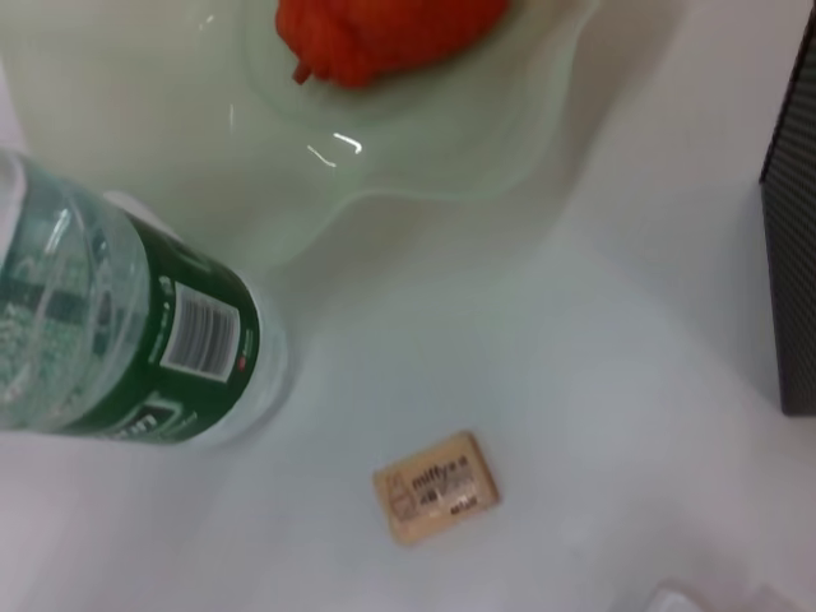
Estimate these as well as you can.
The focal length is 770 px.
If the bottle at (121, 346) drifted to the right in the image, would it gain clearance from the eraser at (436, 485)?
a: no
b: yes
a
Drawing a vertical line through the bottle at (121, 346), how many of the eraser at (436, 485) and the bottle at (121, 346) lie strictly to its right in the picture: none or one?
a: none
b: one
b
